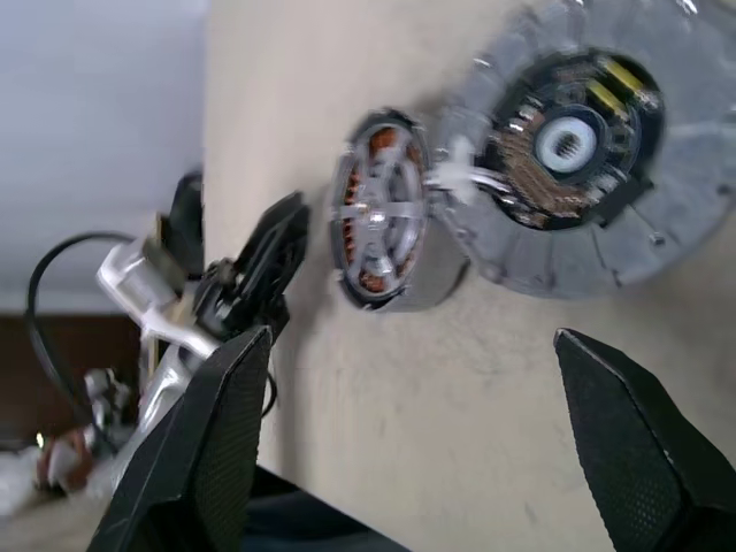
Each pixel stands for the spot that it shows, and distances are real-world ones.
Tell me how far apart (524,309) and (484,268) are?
2.8 centimetres

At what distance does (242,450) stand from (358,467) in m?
0.185

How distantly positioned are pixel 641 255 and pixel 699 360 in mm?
31

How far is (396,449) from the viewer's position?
21.6 cm

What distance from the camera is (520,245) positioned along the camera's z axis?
0.421 feet

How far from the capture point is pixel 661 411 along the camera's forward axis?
0.072 m

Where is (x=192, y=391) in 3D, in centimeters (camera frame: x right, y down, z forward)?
(-2.9, 2.0, 7.6)

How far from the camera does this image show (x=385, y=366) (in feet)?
0.755

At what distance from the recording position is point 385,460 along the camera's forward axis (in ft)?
0.732

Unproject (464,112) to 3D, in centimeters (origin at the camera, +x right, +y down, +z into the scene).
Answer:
(3.3, -5.4, 14.9)

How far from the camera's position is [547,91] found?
12.5 centimetres

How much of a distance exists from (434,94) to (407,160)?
0.058 metres

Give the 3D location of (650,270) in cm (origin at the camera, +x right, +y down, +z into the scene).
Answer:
(6.3, -0.1, 9.9)

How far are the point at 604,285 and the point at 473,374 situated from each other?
79 millimetres

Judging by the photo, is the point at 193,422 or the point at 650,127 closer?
the point at 193,422

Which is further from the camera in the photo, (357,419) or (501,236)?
(357,419)

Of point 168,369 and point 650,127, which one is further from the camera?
point 168,369

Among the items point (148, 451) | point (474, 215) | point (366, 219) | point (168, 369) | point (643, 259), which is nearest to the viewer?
point (148, 451)

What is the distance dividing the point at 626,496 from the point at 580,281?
0.052 meters

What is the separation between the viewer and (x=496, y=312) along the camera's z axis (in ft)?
0.550

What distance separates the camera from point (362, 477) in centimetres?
24.0

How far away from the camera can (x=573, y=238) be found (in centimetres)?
11.5

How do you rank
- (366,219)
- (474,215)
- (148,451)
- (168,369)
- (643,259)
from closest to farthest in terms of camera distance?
(148,451) < (643,259) < (474,215) < (366,219) < (168,369)
